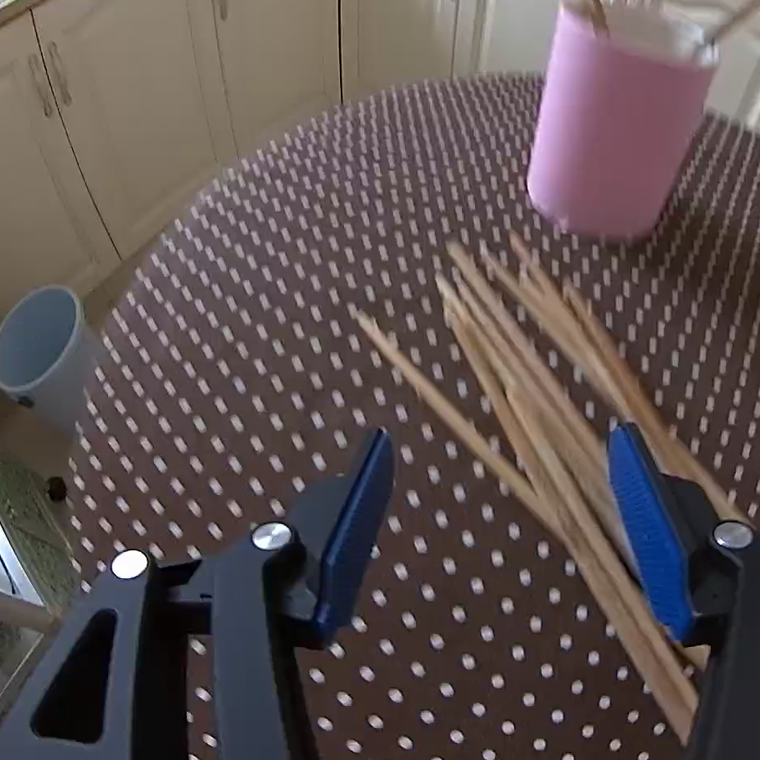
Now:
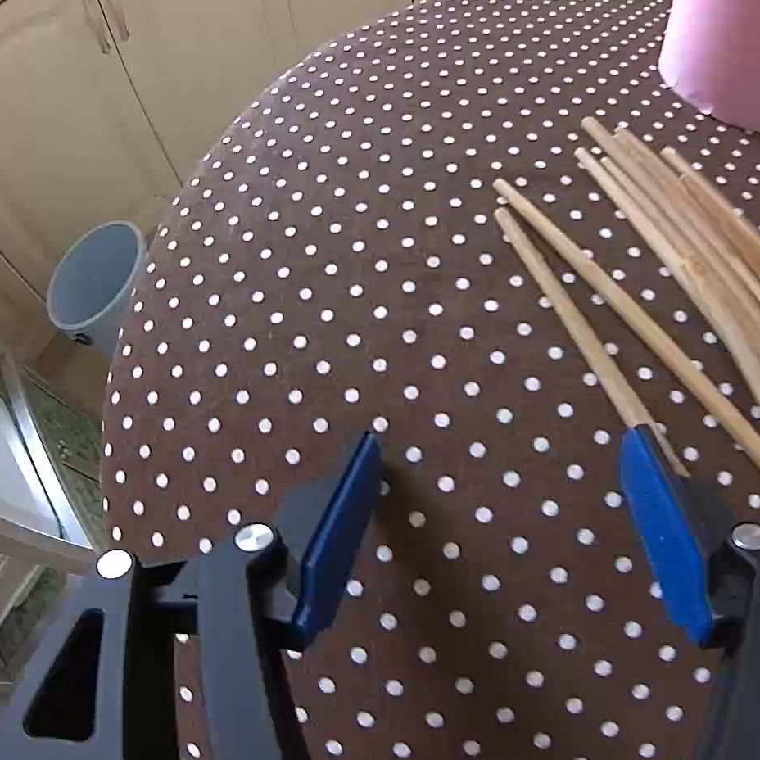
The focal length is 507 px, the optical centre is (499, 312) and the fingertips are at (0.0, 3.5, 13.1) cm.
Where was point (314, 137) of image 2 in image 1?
[230, 266]
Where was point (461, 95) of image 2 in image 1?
[349, 226]
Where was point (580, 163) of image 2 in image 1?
[439, 290]
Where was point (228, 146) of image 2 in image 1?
[169, 247]
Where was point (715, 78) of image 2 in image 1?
[568, 194]
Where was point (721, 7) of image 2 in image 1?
[570, 137]
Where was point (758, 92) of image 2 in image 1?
[610, 204]
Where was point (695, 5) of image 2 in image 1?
[550, 134]
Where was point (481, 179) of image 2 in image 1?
[357, 309]
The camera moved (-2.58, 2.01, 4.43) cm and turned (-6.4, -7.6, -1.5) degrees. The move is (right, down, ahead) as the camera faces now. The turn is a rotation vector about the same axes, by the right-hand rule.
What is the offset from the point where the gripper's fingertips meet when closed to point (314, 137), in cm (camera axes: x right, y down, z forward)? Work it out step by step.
In image 1: (230, 266)
Lens distortion: too large to triangulate
Estimated depth ~ 19.1 cm
Right of the camera ~ -7.6 cm
Down from the camera ~ -7.3 cm
Offset = (right, down, depth) - fingertips = (-7.6, -7.3, 19.1) - (0.0, 3.5, 13.1) = (-7.6, -10.8, 6.0) cm
Between the fingers? no
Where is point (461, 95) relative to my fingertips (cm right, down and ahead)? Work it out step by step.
In image 1: (349, 226)
Lens distortion: too large to triangulate
Estimated depth ~ 20.7 cm
Right of the camera ~ -1.7 cm
Down from the camera ~ -9.5 cm
Offset = (right, down, depth) - fingertips = (-1.7, -9.5, 20.7) - (0.0, 3.5, 13.1) = (-1.7, -13.0, 7.6) cm
Between the fingers? no
